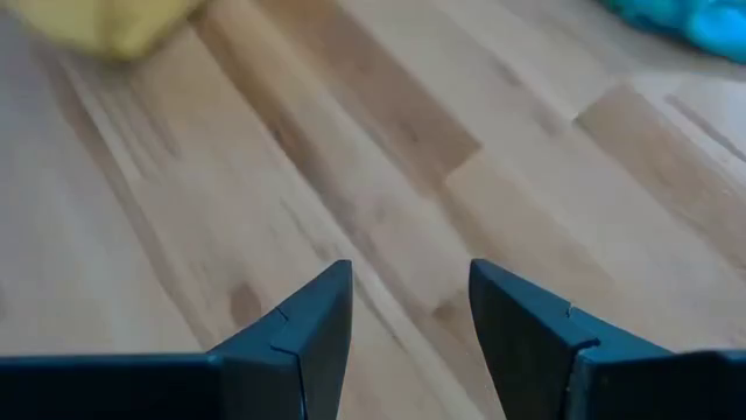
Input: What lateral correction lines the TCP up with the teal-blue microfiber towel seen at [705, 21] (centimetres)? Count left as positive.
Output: -15.4
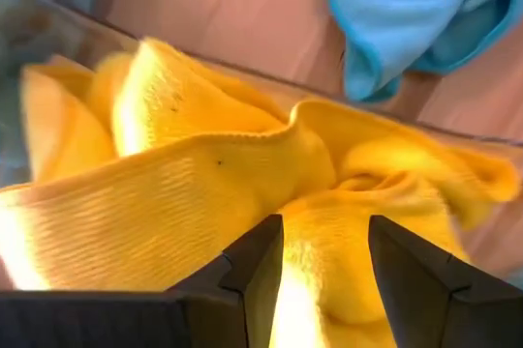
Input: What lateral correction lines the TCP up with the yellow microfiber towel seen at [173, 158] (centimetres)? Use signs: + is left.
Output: 5.2
